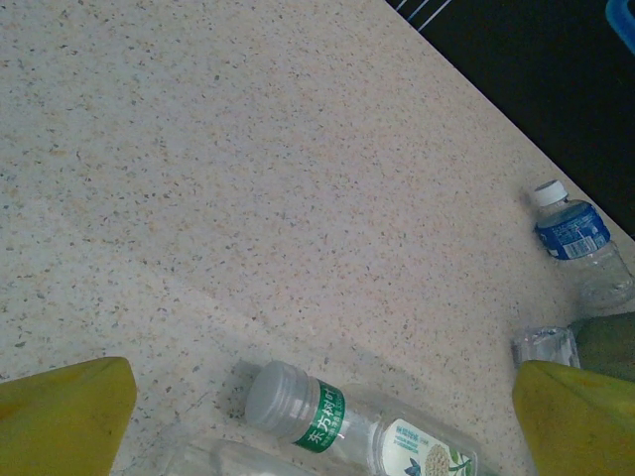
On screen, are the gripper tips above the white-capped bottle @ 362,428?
Yes.
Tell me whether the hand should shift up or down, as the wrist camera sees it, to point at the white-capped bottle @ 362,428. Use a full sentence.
Per the wrist feed, pointing the jaws at the white-capped bottle @ 362,428 needs a move down.
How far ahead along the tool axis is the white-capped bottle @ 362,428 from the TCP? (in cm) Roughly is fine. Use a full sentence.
Along where the gripper points, the separation between its tips and the white-capped bottle @ 362,428 is 8 cm.
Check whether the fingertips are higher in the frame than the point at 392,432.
Yes.
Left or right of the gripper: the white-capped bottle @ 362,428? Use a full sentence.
With the gripper as reference, the white-capped bottle @ 362,428 sits to the right.
